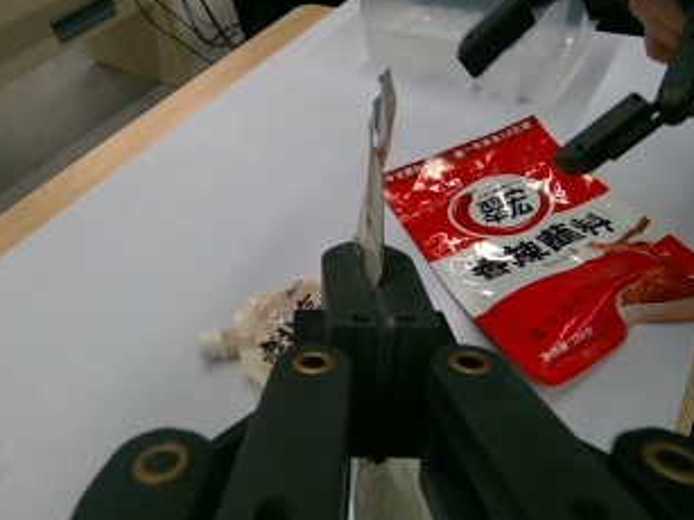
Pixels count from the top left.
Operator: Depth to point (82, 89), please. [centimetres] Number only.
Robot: 181.9
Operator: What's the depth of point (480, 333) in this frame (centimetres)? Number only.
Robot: 32.9
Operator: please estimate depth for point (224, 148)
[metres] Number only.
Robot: 0.488
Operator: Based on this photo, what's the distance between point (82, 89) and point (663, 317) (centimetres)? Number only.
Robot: 205.6
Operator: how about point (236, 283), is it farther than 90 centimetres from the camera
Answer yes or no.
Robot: No
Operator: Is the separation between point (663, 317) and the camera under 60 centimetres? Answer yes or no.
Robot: Yes
